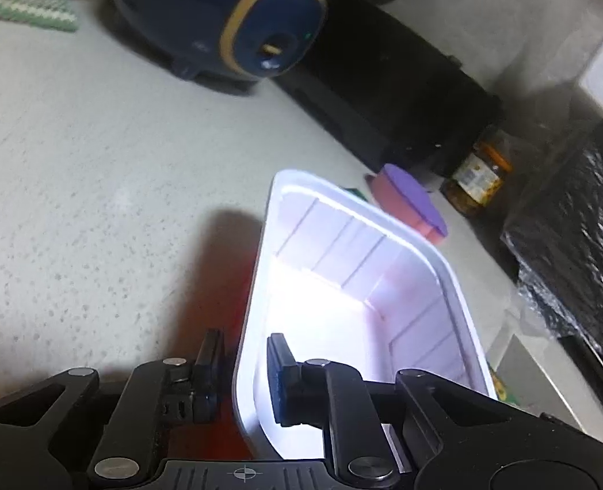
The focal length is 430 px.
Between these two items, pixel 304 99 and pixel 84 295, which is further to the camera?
pixel 304 99

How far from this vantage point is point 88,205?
189mm

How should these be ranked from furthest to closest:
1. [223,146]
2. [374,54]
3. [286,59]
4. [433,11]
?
[433,11]
[374,54]
[286,59]
[223,146]

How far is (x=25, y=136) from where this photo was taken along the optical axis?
19.3 cm

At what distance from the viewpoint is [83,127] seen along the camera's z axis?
23.2cm

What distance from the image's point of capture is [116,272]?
0.568 ft

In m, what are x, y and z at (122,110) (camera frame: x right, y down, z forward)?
(-0.124, -0.095, 0.274)

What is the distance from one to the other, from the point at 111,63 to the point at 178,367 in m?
0.313

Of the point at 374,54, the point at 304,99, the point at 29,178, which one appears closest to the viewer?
the point at 29,178

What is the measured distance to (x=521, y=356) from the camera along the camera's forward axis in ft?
1.375

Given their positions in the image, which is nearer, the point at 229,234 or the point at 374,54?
the point at 229,234

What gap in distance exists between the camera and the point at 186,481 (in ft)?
0.184

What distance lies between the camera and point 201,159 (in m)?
0.288

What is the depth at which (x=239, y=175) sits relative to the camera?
0.994ft

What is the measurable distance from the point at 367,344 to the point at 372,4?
416mm

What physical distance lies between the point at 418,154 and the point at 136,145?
336 mm

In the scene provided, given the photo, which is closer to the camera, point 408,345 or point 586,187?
point 408,345

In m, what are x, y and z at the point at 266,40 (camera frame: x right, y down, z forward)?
(-0.027, -0.183, 0.356)

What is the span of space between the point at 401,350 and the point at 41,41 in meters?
0.350

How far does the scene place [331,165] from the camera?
43.7 cm

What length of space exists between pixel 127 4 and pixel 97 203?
0.248 metres

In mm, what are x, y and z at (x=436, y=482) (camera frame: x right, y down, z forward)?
(22, 37, 58)

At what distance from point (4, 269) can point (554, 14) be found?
83.7 centimetres
